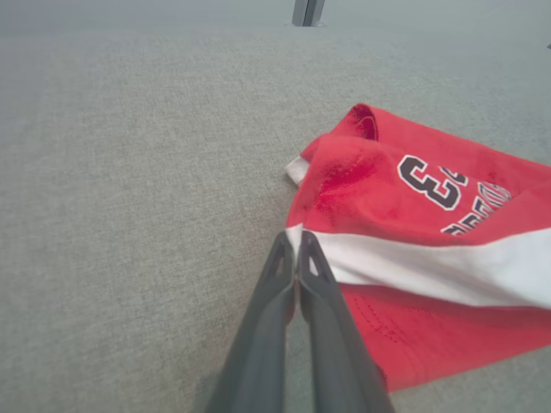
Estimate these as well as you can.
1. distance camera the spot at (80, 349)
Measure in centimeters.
Approximately 10.5 centimetres.
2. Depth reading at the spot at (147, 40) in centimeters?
23.9 centimetres.
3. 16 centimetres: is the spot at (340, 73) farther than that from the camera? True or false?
True
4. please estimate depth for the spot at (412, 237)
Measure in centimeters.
About 10.6 centimetres.
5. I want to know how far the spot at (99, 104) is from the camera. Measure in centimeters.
Approximately 18.1 centimetres.
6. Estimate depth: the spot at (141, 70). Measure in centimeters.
20.8 centimetres.
